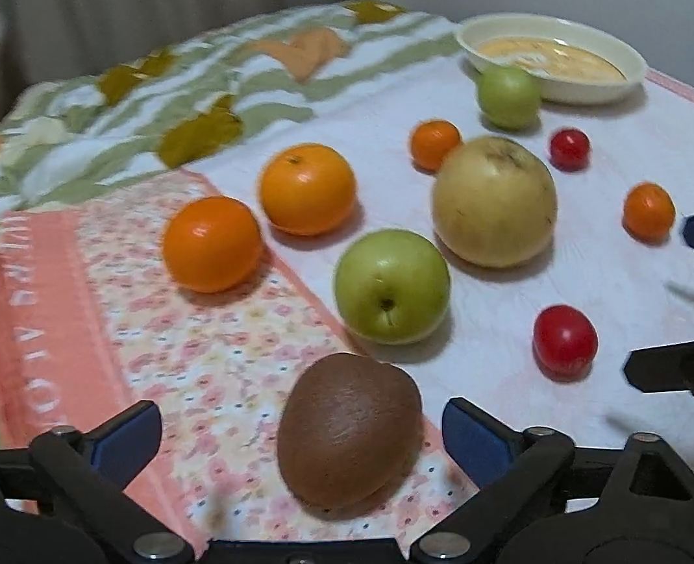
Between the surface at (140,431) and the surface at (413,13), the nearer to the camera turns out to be the surface at (140,431).
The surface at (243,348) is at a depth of 9.5 inches.
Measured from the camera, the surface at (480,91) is 13.7 inches away.
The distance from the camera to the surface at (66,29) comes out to 41.4 inches.
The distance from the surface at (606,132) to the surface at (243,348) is 13.3 inches.
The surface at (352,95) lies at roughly 33.4 inches from the camera.
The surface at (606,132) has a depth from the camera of 14.0 inches.
